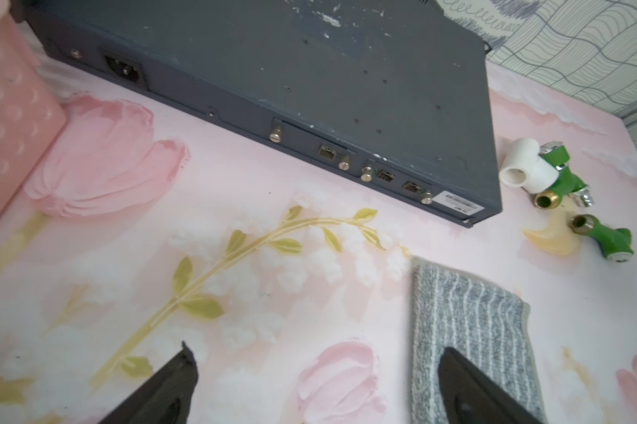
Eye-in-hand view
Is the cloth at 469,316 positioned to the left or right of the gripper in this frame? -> Measured against the claw, the cloth at 469,316 lies right.
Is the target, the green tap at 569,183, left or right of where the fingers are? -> In this image, the green tap at 569,183 sits on the gripper's right.
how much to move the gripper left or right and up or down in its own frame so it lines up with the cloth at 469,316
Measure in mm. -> The sideways and vertical offset from the gripper's axis to the cloth at 469,316 is 144mm to the right and 99mm down.
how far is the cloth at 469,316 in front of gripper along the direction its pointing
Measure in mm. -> The forward distance from the fingertips along the gripper's pointing direction to the cloth at 469,316 is 114mm.
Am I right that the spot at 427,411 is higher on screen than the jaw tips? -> No.
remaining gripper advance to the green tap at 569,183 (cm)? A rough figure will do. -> The approach-axis offset between the TCP and the green tap at 569,183 is 26cm.
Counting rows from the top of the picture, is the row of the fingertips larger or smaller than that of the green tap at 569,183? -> The row number is larger for the fingertips.
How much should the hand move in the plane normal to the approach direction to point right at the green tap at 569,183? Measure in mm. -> The in-plane displacement from the gripper axis to the green tap at 569,183 amounts to 334mm to the right and 23mm down.
